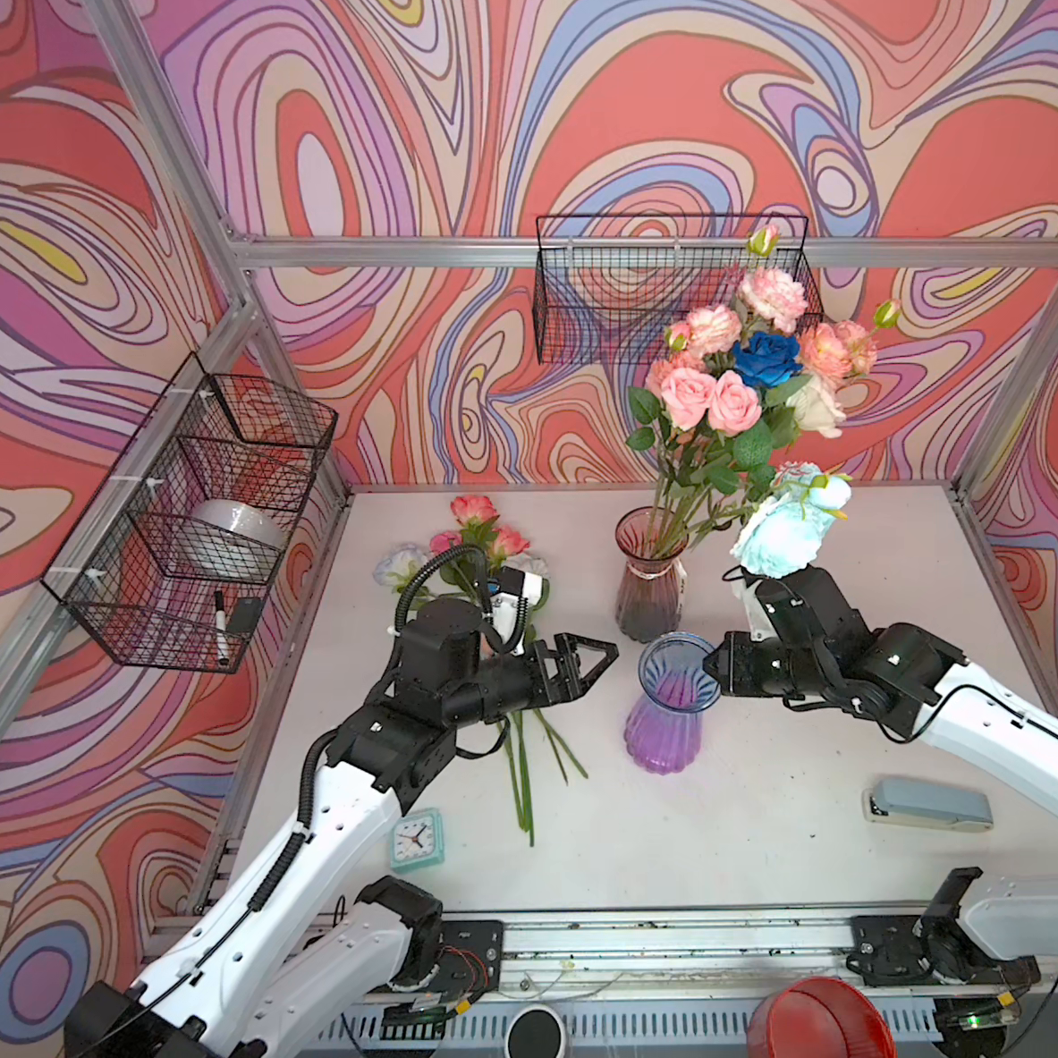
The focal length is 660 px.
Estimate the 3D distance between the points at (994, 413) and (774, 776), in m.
0.767
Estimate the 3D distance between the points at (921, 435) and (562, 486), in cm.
68.2
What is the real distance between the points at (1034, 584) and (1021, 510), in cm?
13.0
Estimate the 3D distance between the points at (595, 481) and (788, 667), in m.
0.724
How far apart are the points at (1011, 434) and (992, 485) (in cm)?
10.3
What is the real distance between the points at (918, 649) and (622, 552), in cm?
41.6
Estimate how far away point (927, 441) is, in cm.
122.8
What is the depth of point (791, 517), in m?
0.531
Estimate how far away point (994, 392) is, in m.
1.146
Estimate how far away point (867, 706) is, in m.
0.529
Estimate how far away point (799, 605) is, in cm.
57.0
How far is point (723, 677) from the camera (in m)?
0.665
